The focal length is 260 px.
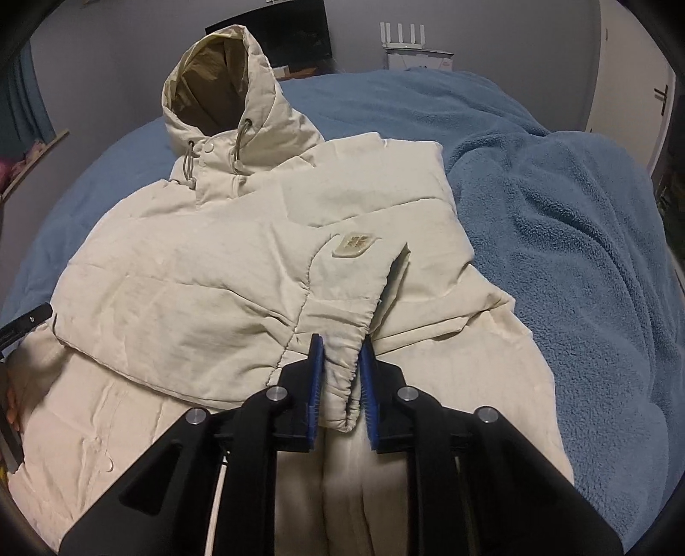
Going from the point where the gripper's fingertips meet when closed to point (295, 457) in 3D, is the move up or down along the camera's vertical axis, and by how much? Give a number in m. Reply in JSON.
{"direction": "down", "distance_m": 0.045}

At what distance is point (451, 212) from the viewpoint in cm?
18.5

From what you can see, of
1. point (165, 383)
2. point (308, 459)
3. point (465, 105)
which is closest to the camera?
point (308, 459)

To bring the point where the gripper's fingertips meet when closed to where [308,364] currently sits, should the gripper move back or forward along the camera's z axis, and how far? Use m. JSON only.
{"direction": "back", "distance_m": 0.032}

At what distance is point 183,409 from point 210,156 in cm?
32.1

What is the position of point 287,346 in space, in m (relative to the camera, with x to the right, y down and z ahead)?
(-0.030, 0.037, 0.138)

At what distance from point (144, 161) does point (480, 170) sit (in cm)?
70.8

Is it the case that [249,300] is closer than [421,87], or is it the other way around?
[249,300]

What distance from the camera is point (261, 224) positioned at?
0.187 metres

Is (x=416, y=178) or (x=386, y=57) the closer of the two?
(x=416, y=178)

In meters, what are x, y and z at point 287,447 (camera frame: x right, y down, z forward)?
(-0.016, 0.049, 0.063)

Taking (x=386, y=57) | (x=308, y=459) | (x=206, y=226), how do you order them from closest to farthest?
(x=308, y=459) < (x=206, y=226) < (x=386, y=57)

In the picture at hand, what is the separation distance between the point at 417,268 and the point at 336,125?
1.142 ft

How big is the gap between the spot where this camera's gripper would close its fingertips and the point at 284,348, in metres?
0.034

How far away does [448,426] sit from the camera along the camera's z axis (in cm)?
6.1

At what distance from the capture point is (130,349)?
150mm

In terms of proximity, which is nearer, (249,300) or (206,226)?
(249,300)

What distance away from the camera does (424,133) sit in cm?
34.3

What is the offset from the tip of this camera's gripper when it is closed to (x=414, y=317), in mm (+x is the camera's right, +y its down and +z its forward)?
(38, -14, 10)

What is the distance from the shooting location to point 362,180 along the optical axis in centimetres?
22.3

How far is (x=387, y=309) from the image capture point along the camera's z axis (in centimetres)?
14.0

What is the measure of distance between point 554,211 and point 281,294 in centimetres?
23.4

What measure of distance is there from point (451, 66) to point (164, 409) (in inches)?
67.87

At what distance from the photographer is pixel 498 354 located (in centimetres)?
10.9

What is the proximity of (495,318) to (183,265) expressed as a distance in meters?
0.214

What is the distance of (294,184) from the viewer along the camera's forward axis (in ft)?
0.814

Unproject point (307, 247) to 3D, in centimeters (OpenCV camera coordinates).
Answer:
(-2.1, -1.8, 15.9)
